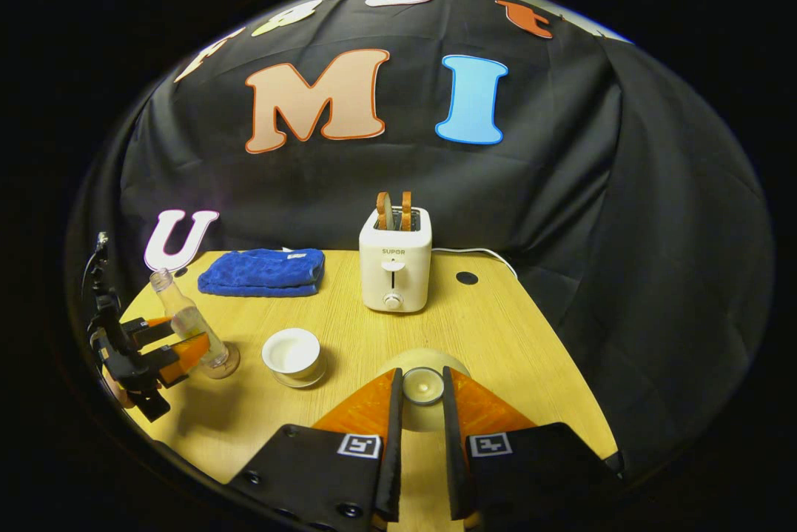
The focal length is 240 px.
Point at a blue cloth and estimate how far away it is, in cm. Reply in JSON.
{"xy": [253, 273], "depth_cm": 46.9}
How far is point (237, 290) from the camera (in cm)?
43.6
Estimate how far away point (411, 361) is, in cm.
15.0
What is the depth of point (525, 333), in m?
0.428
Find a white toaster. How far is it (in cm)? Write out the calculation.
Position in the image: (394, 249)
Edges: (360, 260), (430, 260)
Size in pixels = 430 - 360 = 70 px
True size ~ 11.9 cm
Depth = focal length * true size / size in pixels = 240 * 11.9 / 70 = 40.8 cm
